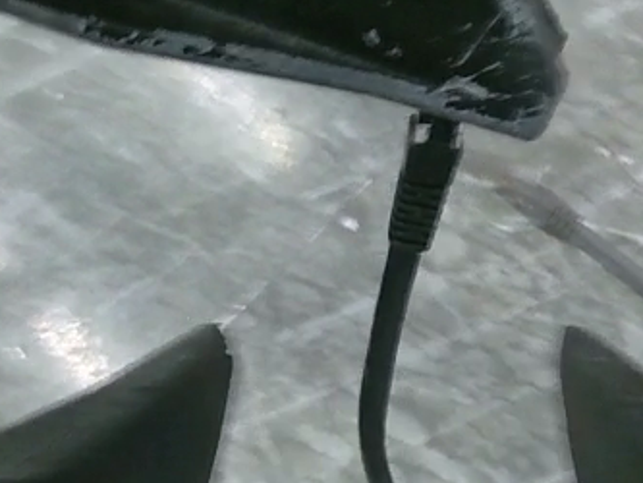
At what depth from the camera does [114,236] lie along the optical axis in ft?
1.131

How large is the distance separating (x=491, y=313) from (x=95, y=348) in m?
0.172

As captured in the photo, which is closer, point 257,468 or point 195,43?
point 195,43

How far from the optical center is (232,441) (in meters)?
0.331

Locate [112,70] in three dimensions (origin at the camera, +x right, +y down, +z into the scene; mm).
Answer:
(-92, -76, 354)

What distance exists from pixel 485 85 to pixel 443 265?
223mm

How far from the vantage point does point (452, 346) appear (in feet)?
1.085

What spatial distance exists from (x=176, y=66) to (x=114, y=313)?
0.113 meters

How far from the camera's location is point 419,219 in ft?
0.460

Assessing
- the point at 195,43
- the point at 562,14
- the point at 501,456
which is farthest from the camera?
the point at 562,14

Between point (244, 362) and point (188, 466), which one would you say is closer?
point (188, 466)

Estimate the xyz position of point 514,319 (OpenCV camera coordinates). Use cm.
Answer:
(8.6, 3.5, 33.1)

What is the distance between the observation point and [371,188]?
34.1cm

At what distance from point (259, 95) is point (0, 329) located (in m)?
0.150

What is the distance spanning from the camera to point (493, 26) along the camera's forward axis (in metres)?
0.112

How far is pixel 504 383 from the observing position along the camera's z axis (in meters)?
0.327

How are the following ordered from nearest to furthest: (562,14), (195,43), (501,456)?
(195,43) < (501,456) < (562,14)

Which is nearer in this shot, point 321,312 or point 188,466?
point 188,466

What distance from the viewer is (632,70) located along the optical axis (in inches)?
13.47

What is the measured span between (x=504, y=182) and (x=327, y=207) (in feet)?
0.266

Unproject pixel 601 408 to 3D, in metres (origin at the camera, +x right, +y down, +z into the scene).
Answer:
(0.040, 0.024, 0.104)

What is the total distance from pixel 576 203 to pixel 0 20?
10.70 inches

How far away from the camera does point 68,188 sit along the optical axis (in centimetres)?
34.8
